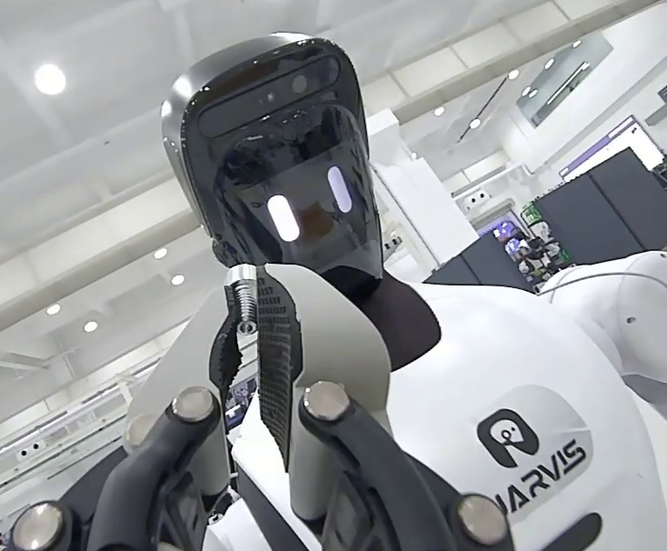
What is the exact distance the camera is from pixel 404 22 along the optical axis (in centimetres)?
500.0

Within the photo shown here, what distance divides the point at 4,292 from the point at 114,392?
7.490ft

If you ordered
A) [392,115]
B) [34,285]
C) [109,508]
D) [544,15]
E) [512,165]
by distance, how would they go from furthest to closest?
1. [512,165]
2. [544,15]
3. [392,115]
4. [34,285]
5. [109,508]

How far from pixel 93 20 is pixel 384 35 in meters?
3.075

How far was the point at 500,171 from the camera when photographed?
6.590m

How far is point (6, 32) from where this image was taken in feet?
9.470

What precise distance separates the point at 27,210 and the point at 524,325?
201.90 inches

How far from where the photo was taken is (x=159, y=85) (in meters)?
3.993

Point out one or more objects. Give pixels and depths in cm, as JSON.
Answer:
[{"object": "threaded bolt", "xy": [241, 293], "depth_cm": 12.3}]

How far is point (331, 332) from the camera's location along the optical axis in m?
0.101

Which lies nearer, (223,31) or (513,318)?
(513,318)

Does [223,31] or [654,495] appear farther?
[223,31]

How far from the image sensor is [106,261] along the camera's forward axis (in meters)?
4.563

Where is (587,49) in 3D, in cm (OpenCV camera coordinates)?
(353.1, -316.5, 650.0)

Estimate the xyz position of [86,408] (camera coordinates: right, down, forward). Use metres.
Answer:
(-3.584, 1.923, 5.744)

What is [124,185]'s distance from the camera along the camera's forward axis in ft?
15.358

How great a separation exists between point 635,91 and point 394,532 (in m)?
7.732

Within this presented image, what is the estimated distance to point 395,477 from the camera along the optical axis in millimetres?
73
